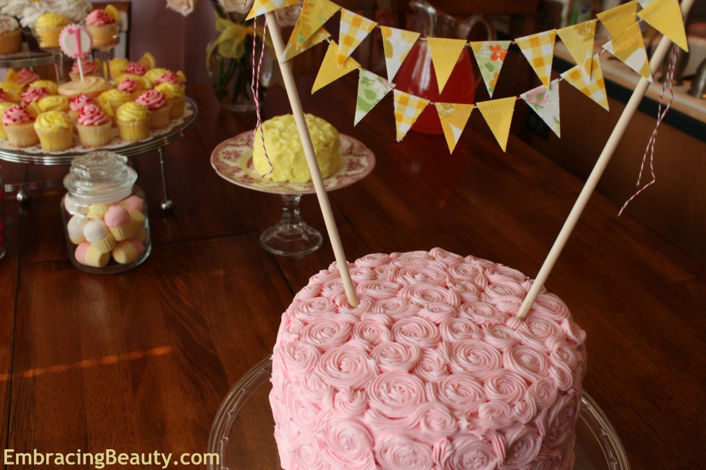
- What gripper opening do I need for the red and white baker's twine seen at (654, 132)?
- 0.002 m
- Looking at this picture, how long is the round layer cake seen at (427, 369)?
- 0.240 m
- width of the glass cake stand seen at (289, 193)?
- 0.169 m
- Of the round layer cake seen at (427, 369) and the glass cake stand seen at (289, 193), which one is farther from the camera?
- The glass cake stand
